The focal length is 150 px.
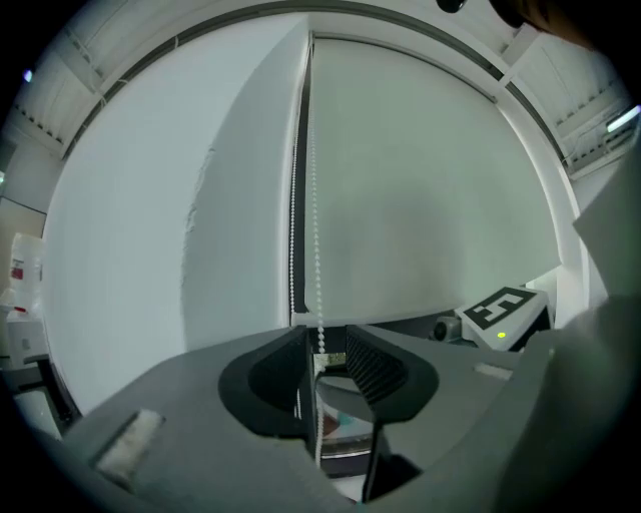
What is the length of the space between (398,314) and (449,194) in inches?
10.95

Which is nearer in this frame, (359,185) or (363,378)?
(363,378)

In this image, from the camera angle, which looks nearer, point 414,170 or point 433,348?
point 433,348

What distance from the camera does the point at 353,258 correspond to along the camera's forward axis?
23.2 centimetres

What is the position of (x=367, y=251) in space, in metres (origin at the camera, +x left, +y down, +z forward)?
(-0.074, -0.004, 0.234)

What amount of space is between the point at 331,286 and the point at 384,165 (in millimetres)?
253

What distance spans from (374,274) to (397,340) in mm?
161

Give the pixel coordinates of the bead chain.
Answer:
(316,252)

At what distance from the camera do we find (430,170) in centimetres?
26.7

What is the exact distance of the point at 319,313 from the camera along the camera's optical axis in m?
0.215

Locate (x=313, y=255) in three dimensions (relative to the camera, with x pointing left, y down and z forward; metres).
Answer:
(0.010, 0.002, 0.231)

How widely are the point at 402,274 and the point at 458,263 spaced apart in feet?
0.443

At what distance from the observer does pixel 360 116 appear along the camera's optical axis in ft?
0.942

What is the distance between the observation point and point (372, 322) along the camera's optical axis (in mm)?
214

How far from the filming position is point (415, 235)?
24.0 centimetres

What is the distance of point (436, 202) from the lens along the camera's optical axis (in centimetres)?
25.3

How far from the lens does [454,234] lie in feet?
0.798
